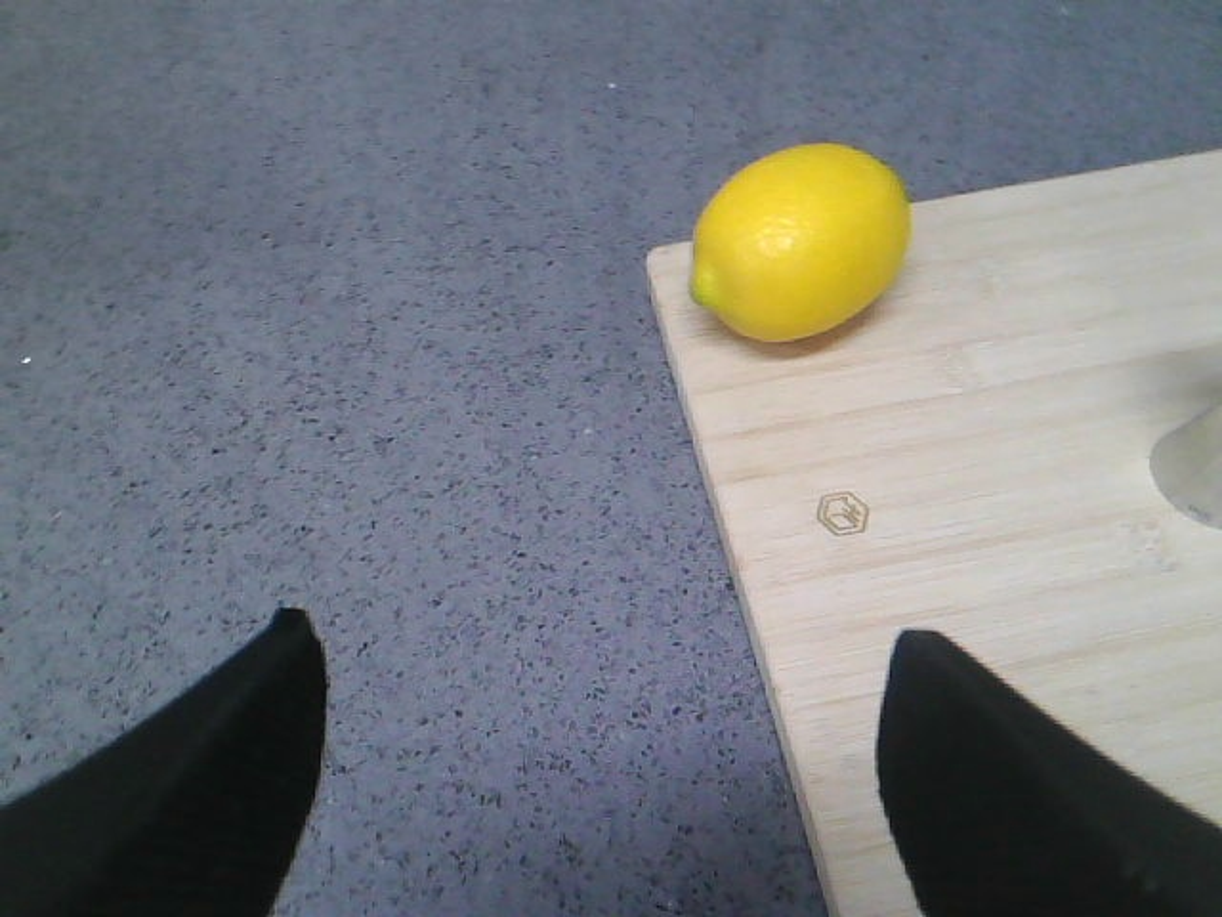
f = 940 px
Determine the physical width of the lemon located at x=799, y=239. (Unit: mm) 76 millimetres
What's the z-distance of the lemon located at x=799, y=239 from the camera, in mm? 317 millimetres
